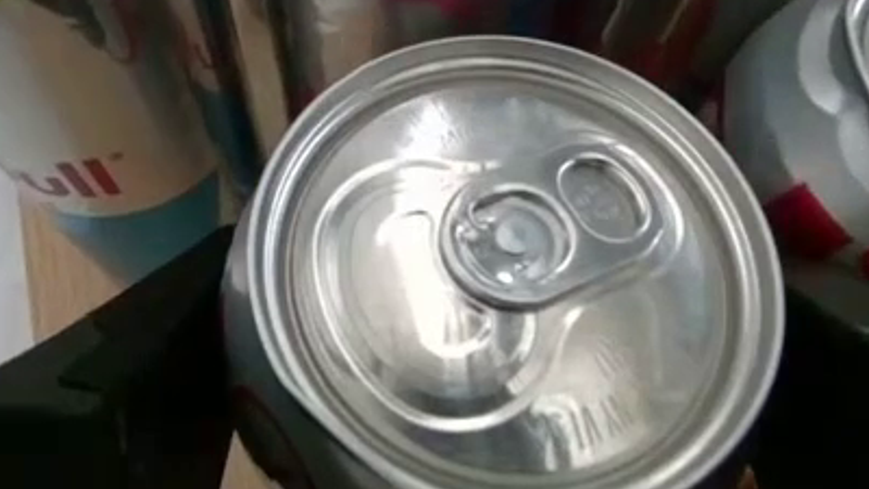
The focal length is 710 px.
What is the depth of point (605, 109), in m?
0.087
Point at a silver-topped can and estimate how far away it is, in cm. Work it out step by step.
Pixel: (505, 287)
Edge pixels: (224, 290), (778, 286)
Size in pixels = √((778 - 224)² + (290 - 286)²) = 554 px
Actual size ≈ 5.8 cm
Depth = focal length × actual size / size in pixels = 710 × 5.8 / 554 = 7.4 cm
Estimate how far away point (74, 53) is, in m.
0.096
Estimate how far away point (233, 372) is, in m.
0.077
